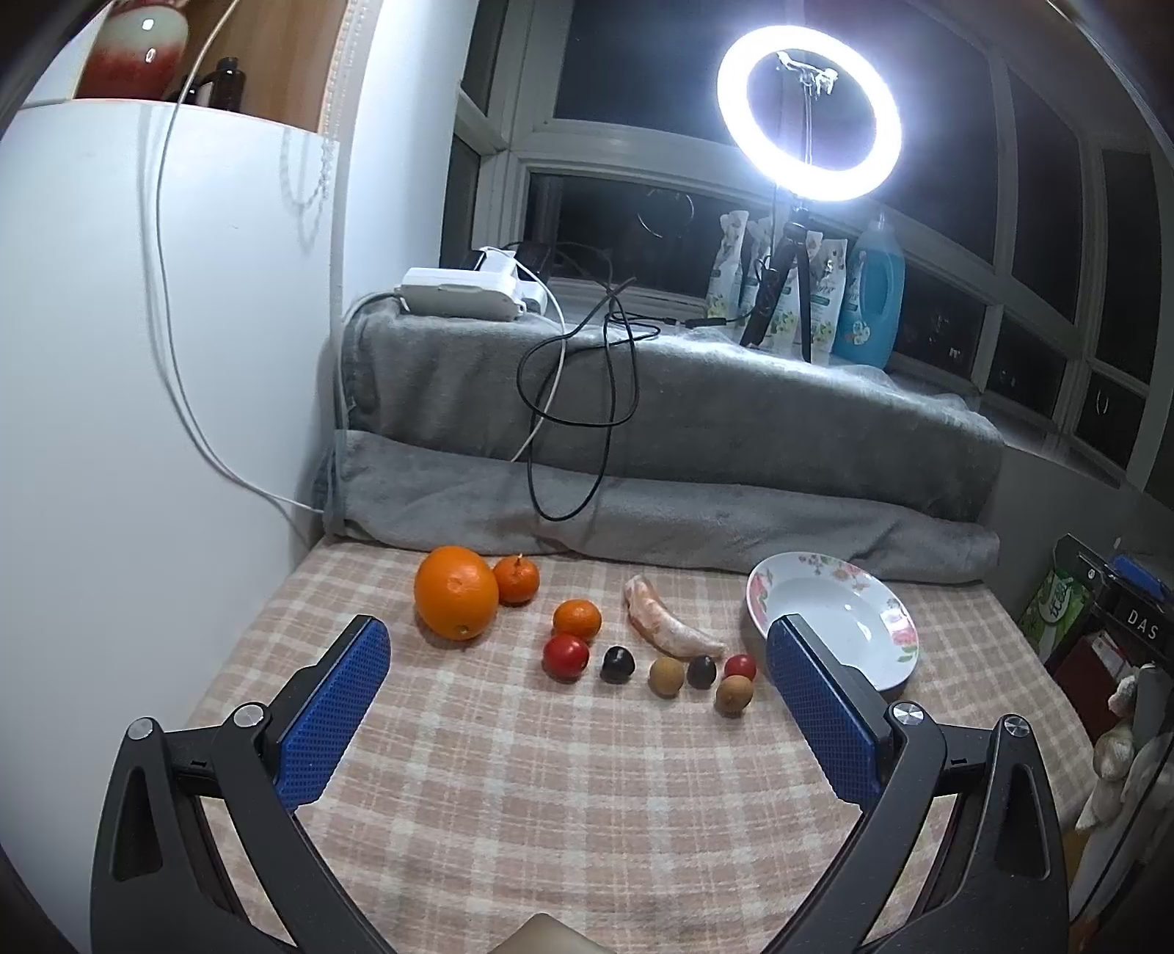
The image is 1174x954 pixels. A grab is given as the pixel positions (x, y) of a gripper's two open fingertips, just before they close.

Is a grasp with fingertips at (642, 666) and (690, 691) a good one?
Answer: Yes

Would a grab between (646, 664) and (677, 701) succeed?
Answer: Yes

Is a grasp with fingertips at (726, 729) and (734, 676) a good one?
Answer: Yes

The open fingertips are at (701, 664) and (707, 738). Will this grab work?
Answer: No

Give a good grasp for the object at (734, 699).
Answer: [[699, 709], [758, 691]]

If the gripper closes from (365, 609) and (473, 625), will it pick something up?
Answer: No

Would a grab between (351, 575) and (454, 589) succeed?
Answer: No

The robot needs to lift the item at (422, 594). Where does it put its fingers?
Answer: [[403, 601], [509, 597]]

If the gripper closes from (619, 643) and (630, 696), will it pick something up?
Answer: Yes

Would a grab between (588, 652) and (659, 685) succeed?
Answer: No

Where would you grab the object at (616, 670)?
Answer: [[612, 639], [617, 700]]

